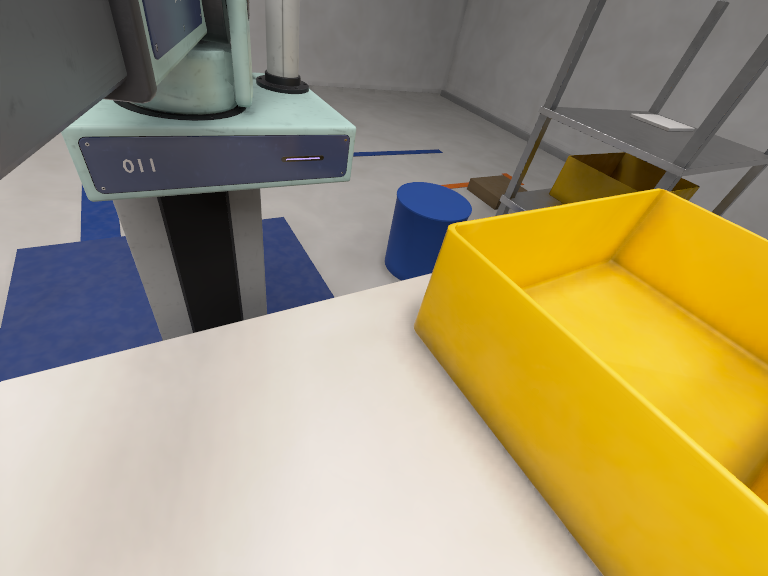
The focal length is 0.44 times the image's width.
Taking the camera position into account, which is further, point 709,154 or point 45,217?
point 45,217

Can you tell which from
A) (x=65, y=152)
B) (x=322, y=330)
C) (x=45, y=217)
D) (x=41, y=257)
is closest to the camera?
(x=322, y=330)

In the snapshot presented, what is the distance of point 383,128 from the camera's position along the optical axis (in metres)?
3.78

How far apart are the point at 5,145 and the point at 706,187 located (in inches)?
173.19

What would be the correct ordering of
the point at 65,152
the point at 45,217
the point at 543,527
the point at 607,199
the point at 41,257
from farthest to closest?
1. the point at 65,152
2. the point at 45,217
3. the point at 41,257
4. the point at 607,199
5. the point at 543,527

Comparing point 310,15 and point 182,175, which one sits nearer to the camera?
point 182,175

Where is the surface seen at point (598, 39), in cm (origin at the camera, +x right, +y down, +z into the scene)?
(222.7, -258.0, 364.1)

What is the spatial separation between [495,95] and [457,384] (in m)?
5.42

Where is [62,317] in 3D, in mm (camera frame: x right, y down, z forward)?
(-1229, 113, 1341)

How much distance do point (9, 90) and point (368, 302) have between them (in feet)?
1.31

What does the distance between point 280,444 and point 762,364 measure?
69.5cm

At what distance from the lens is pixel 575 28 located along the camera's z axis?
12.473ft

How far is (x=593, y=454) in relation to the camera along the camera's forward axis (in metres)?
0.27

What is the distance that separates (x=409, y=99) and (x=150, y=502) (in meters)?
5.49

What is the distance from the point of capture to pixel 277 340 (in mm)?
413

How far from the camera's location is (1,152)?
10.6 cm

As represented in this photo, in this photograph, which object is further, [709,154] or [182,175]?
[709,154]

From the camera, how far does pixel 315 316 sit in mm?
451

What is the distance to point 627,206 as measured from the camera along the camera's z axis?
558mm

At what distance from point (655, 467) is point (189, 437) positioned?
367 millimetres

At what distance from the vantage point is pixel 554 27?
3.98m

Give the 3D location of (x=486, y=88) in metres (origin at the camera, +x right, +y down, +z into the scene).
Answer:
(1.441, -2.804, 4.929)

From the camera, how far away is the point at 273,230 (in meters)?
2.01
